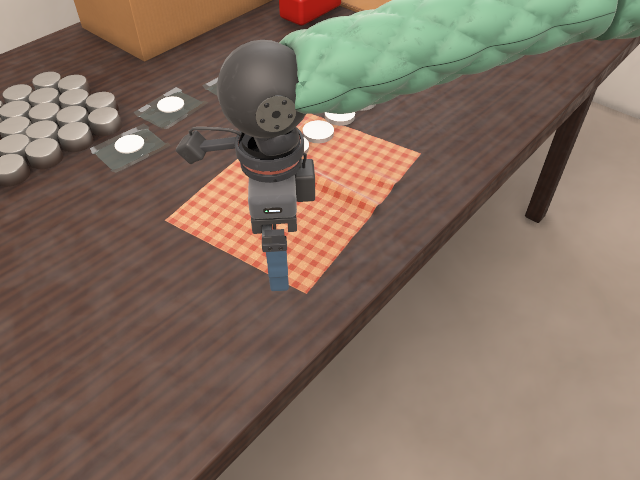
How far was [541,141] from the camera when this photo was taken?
1292 millimetres

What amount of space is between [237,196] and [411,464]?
0.873 meters

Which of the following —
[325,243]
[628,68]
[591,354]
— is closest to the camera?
[325,243]

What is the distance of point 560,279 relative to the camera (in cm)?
191.5

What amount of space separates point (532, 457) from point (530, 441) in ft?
0.144

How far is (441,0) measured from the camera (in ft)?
1.667

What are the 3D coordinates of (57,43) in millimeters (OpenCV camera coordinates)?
(-700, -524, 1516)

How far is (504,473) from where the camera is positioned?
4.837 ft

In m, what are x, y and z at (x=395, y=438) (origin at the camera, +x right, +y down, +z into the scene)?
(0.204, 0.537, 1.538)

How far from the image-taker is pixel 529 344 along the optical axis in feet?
5.711

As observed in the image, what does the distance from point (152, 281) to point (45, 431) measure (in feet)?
0.919

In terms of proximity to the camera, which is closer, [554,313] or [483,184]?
[483,184]

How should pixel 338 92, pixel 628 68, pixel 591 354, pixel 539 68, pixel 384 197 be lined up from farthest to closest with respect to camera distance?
pixel 628 68, pixel 591 354, pixel 539 68, pixel 384 197, pixel 338 92

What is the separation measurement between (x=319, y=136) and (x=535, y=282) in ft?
3.494

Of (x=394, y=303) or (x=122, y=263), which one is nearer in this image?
(x=122, y=263)

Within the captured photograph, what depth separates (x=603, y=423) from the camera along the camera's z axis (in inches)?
61.70

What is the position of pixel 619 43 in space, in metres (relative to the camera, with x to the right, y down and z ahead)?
(0.799, -0.524, 1.516)

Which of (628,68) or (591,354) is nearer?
(591,354)

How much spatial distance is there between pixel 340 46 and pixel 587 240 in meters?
1.814

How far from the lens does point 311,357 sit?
861mm

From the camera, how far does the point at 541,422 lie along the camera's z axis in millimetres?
1569

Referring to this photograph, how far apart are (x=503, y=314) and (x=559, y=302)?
19.8 cm

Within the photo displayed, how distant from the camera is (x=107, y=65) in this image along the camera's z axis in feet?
4.723
